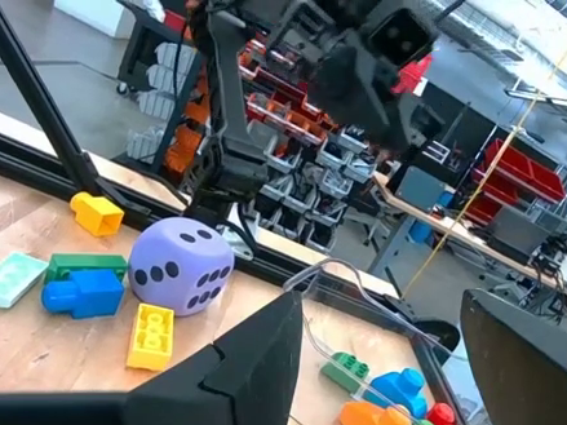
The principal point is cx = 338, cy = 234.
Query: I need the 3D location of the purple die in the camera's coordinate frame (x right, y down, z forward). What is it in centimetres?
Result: (-15.8, 2.4, 41.2)
